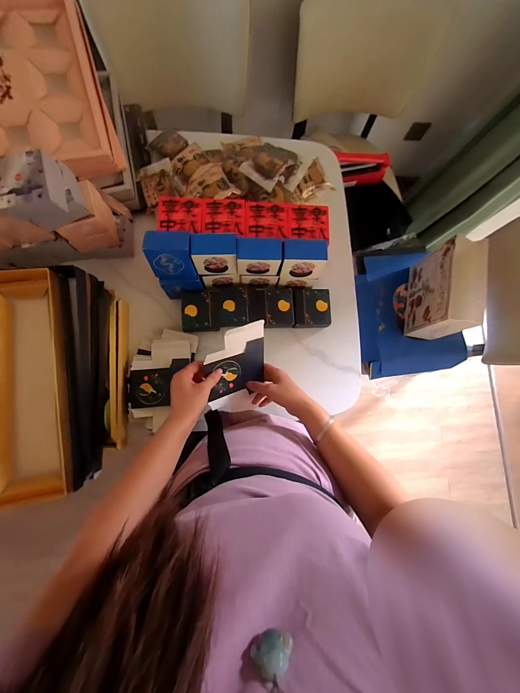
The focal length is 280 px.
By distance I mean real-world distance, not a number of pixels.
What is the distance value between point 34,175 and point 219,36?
717 mm

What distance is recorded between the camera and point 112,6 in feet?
2.337

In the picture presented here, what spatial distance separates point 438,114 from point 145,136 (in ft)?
4.206

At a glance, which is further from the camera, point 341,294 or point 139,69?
point 139,69

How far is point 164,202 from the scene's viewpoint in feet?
1.805

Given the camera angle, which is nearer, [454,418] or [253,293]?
[253,293]

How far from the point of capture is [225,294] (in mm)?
652

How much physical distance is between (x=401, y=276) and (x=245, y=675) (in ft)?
3.566

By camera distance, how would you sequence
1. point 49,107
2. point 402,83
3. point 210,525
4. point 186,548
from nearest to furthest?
point 186,548 → point 210,525 → point 49,107 → point 402,83

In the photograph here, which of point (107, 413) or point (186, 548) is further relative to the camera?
point (107, 413)

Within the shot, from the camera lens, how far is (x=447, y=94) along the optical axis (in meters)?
1.186

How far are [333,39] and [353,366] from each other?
1194mm

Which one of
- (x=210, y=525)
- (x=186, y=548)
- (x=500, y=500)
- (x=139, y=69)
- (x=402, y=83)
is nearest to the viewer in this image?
(x=186, y=548)

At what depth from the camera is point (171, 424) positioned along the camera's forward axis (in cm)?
44.1

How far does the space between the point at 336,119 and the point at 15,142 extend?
1.147 meters

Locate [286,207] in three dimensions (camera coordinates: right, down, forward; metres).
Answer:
(0.054, -0.285, 0.573)

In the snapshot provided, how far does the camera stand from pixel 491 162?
1019 mm

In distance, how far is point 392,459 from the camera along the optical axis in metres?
1.353

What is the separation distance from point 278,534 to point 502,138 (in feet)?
4.611

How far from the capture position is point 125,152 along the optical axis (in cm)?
64.9

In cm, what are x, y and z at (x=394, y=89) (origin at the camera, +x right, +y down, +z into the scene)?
(48.3, -92.5, 100.6)

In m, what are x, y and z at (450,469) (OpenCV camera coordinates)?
(0.925, 0.597, 1.360)

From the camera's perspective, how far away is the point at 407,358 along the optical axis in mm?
967
